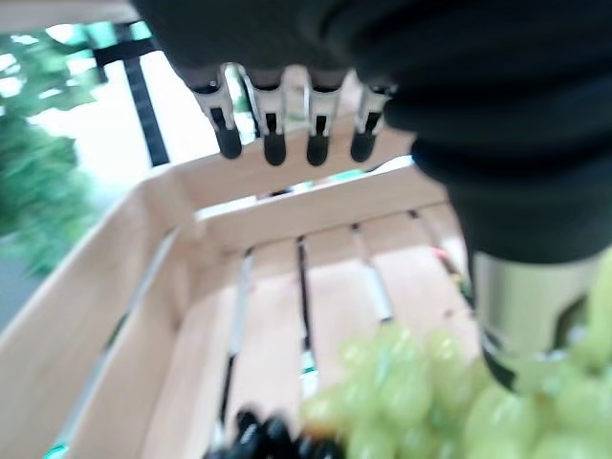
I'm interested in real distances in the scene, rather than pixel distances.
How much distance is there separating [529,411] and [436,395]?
0.04 meters

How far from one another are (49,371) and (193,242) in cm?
18.1

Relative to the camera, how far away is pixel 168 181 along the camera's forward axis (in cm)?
31.7

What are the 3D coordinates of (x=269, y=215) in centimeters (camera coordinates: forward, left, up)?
(33.7, 4.9, 3.5)

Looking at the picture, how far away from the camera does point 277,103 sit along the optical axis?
0.15 meters

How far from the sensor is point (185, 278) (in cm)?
32.6

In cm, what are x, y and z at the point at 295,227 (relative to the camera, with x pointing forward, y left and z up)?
(34.3, 2.0, 2.3)

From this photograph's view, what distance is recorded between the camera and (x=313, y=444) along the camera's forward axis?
0.12 metres

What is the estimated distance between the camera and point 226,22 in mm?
65

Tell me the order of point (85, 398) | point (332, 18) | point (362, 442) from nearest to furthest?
point (332, 18) → point (362, 442) → point (85, 398)

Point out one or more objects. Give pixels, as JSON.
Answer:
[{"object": "crate floor", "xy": [267, 316]}]

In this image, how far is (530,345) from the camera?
3.56 inches

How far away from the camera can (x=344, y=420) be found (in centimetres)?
13.5

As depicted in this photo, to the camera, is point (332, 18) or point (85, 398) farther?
point (85, 398)

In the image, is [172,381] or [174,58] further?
[172,381]

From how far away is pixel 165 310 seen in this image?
0.28m

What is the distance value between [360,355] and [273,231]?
0.696 feet
